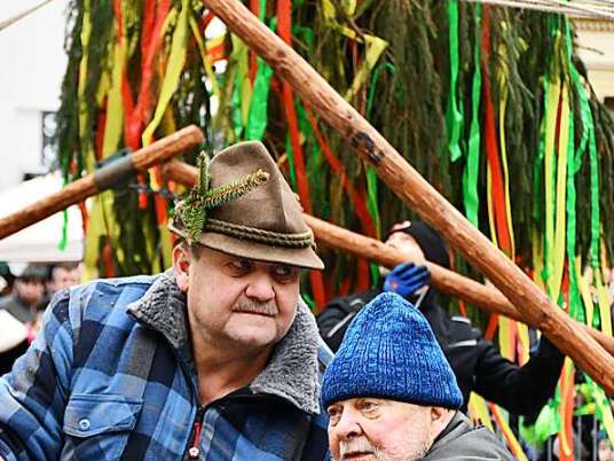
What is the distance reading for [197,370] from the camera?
377 cm

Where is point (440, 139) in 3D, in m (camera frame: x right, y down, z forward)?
(0.50, -0.34, 7.04)

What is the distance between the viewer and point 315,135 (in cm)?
706

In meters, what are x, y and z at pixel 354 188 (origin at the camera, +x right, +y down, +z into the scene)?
(0.18, -0.16, 7.08)

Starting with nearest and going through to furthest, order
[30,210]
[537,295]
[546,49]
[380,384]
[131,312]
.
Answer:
[380,384]
[131,312]
[537,295]
[30,210]
[546,49]

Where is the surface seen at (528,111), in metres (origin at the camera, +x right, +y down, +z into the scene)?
(0.84, -0.45, 7.22)

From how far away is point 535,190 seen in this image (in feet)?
23.7

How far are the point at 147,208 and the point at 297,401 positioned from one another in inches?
151

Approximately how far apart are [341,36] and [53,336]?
11.2 feet

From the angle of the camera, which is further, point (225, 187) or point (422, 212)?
point (422, 212)

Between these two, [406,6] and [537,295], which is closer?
[537,295]

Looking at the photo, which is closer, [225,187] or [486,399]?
[225,187]

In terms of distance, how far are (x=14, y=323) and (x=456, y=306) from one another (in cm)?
503

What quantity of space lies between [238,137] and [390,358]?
392 centimetres

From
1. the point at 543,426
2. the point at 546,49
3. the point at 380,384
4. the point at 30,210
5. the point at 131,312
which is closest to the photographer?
the point at 380,384

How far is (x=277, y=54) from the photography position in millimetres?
5097

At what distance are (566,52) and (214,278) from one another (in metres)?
3.93

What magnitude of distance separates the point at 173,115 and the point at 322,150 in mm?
628

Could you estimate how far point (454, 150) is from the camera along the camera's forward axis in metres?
7.06

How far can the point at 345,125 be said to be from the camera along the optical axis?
501cm

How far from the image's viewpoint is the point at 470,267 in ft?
24.2

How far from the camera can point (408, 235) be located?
6.45 metres

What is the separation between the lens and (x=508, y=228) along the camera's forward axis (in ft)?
23.2
